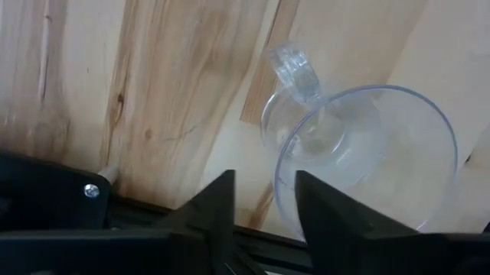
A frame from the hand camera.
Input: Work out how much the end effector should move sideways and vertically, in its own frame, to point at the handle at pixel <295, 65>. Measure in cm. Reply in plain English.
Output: The in-plane displacement from the gripper axis to the handle at pixel <295, 65> amounts to 2.2 cm to the right and 4.6 cm up.
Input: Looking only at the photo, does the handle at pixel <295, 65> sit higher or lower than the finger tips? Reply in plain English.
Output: In the photo, the handle at pixel <295, 65> appears higher than the finger tips.
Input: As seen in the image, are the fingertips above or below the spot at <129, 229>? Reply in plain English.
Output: The fingertips appear above the spot at <129, 229> in the image.
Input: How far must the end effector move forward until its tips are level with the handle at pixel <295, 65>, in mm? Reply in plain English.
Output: Ignoring sideways offset, the handle at pixel <295, 65> is ahead of the fingertips along the gripper's pointing direction by 74 mm.
